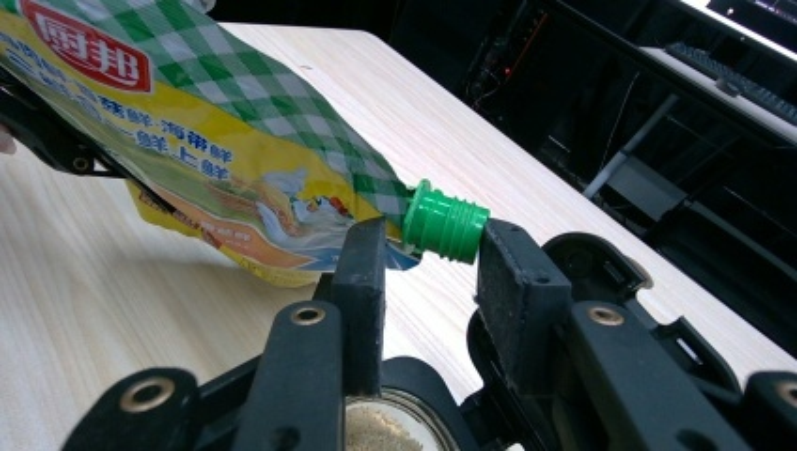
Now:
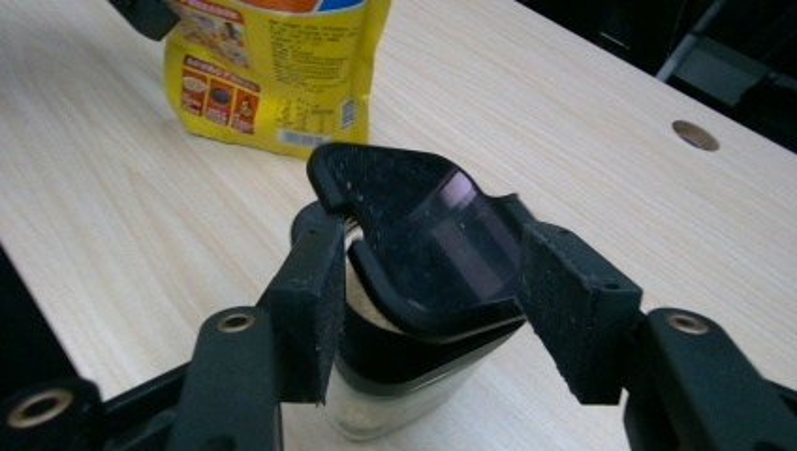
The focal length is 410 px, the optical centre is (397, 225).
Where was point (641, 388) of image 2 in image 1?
on the gripper
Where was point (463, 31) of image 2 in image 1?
[435, 144]
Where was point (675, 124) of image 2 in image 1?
hidden
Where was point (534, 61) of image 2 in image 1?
[497, 182]
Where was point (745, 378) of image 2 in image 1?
on the gripper
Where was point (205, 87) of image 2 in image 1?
hidden
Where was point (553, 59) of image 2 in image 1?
[514, 181]
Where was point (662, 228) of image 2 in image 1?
hidden
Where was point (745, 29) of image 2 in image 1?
[663, 155]
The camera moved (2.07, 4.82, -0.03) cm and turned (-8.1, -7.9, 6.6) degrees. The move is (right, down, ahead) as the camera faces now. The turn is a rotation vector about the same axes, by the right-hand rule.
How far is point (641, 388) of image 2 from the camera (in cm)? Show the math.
In image 1: it moves with the camera, so can't triangulate
Depth by eye ≈ 6.7 cm
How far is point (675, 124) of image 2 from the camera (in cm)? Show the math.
In image 1: hidden, so can't triangulate
Depth by eye ≈ 42.9 cm
